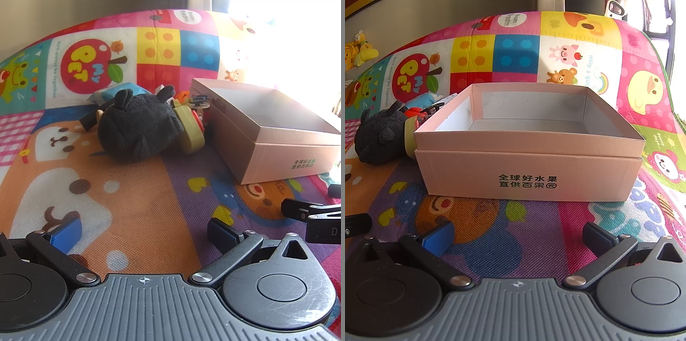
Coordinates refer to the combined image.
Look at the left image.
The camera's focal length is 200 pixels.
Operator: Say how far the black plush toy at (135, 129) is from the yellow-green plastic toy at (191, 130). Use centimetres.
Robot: 7 centimetres
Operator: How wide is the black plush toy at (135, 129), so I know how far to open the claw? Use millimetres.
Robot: 81 millimetres
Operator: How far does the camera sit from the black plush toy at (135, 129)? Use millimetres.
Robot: 182 millimetres
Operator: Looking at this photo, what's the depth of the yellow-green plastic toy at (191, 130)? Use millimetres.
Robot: 207 millimetres
